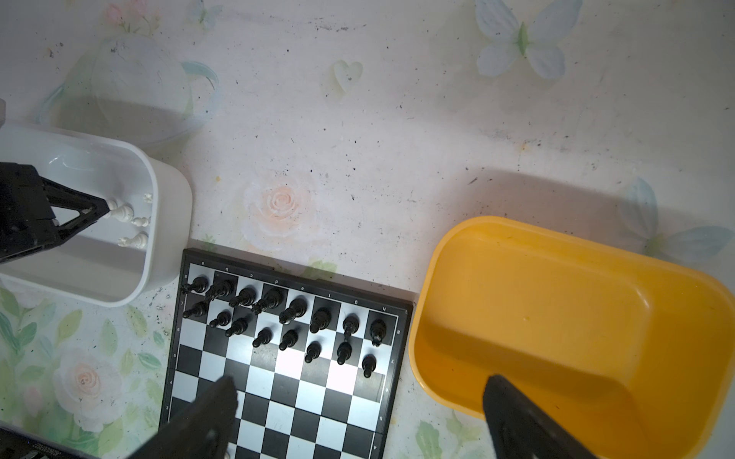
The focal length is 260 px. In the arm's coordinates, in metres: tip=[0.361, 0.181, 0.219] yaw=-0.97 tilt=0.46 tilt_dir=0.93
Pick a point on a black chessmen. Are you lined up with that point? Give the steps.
Black chessmen: at (294, 311)
Spot straight below the gripper: (385, 281)
Gap right in the image ~ -0.092 m
Gap up in the image ~ -0.022 m
Image right, in the arm's axes = (cos(yaw), sin(yaw)) = (cos(-0.97), sin(-0.97)) = (0.565, -0.825)
Image up, in the arm's axes = (-sin(yaw), cos(yaw)) = (0.825, 0.565)
Move = gap right * image right + gap up * image up = -0.092 * (0.565, -0.825) + (-0.022) * (0.825, 0.565) = (-0.070, 0.063) m
Goal = tip + move = (0.361, 0.181) + (-0.070, 0.063) = (0.291, 0.244) m
Length of the move = sqrt((-0.070)**2 + 0.063**2) = 0.094 m
Lined up (within 0.02 m)? 0.094 >= 0.02, so no
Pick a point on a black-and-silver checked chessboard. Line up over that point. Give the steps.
Black-and-silver checked chessboard: at (312, 410)
Spot straight below the gripper: (385, 281)
Gap right in the image ~ -0.084 m
Gap up in the image ~ -0.138 m
Image right, in the arm's axes = (cos(yaw), sin(yaw)) = (cos(-0.97), sin(-0.97)) = (0.565, -0.825)
Image up, in the arm's axes = (-sin(yaw), cos(yaw)) = (0.825, 0.565)
Move = gap right * image right + gap up * image up = -0.084 * (0.565, -0.825) + (-0.138) * (0.825, 0.565) = (-0.161, -0.009) m
Goal = tip + move = (0.361, 0.181) + (-0.161, -0.009) = (0.200, 0.172) m
Length of the move = sqrt((-0.161)**2 + (-0.009)**2) = 0.161 m
Lined up before the move (within 0.02 m)? 0.161 >= 0.02, so no
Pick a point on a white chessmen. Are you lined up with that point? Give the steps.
White chessmen: at (139, 241)
Spot straight below the gripper: (385, 281)
Gap right in the image ~ -0.311 m
Gap up in the image ~ 0.045 m
Image right, in the arm's axes = (cos(yaw), sin(yaw)) = (cos(-0.97), sin(-0.97)) = (0.565, -0.825)
Image up, in the arm's axes = (-sin(yaw), cos(yaw)) = (0.825, 0.565)
Move = gap right * image right + gap up * image up = -0.311 * (0.565, -0.825) + 0.045 * (0.825, 0.565) = (-0.139, 0.282) m
Goal = tip + move = (0.361, 0.181) + (-0.139, 0.282) = (0.222, 0.463) m
Length of the move = sqrt((-0.139)**2 + 0.282**2) = 0.314 m
Lined up (within 0.02 m)? 0.314 >= 0.02, so no
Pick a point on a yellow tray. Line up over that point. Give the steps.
Yellow tray: at (603, 327)
Spot straight below the gripper: (385, 281)
Gap right in the image ~ 0.227 m
Gap up in the image ~ -0.038 m
Image right, in the arm's axes = (cos(yaw), sin(yaw)) = (cos(-0.97), sin(-0.97)) = (0.565, -0.825)
Image up, in the arm's axes = (-sin(yaw), cos(yaw)) = (0.825, 0.565)
Move = gap right * image right + gap up * image up = 0.227 * (0.565, -0.825) + (-0.038) * (0.825, 0.565) = (0.097, -0.209) m
Goal = tip + move = (0.361, 0.181) + (0.097, -0.209) = (0.458, -0.028) m
Length of the move = sqrt(0.097**2 + (-0.209)**2) = 0.230 m
Lined up before the move (within 0.02 m)? 0.230 >= 0.02, so no
